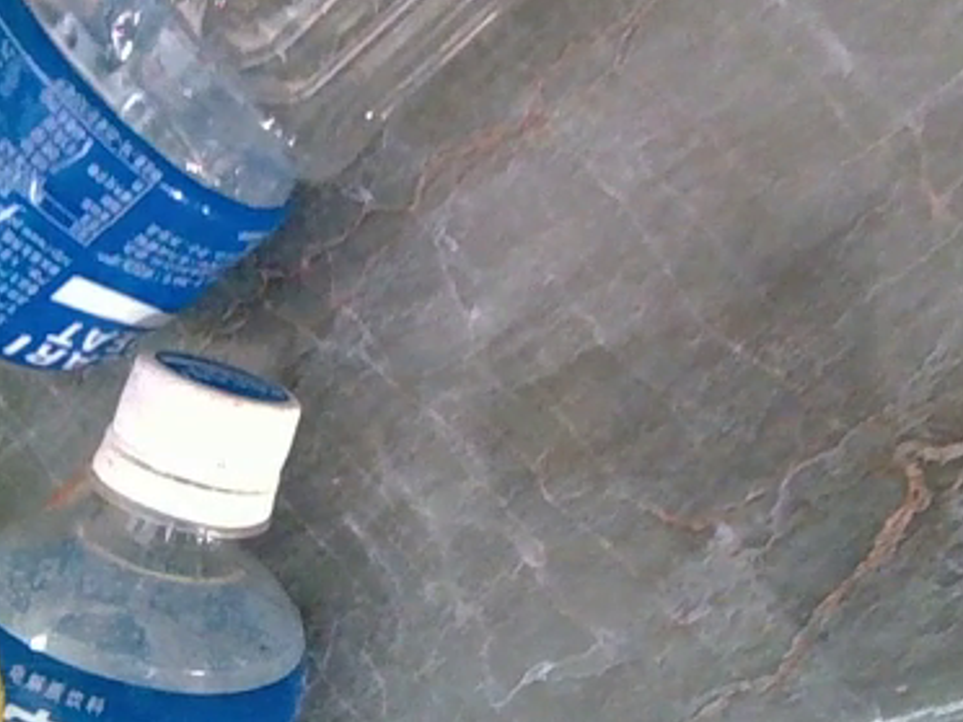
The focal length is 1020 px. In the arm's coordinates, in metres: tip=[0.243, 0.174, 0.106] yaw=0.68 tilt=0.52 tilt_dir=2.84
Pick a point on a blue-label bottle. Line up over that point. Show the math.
Blue-label bottle: at (138, 710)
Going straight down, the gripper lands at: (657, 468)
Error right in the picture ~ -0.069 m
Error up in the picture ~ -0.029 m
Picture right, in the arm's axes = (cos(yaw), sin(yaw)) = (cos(0.68), sin(0.68)) = (0.778, 0.629)
Picture up, in the arm's axes = (-sin(yaw), cos(yaw)) = (-0.629, 0.778)
Move = error right * picture right + error up * picture up = -0.069 * (0.778, 0.629) + (-0.029) * (-0.629, 0.778) = (-0.035, -0.066) m
New position = tip + move = (0.243, 0.174) + (-0.035, -0.066) = (0.208, 0.108) m
Length of the move = sqrt((-0.035)**2 + (-0.066)**2) = 0.075 m
Lined up already (within 0.02 m)? 0.075 >= 0.02, so no
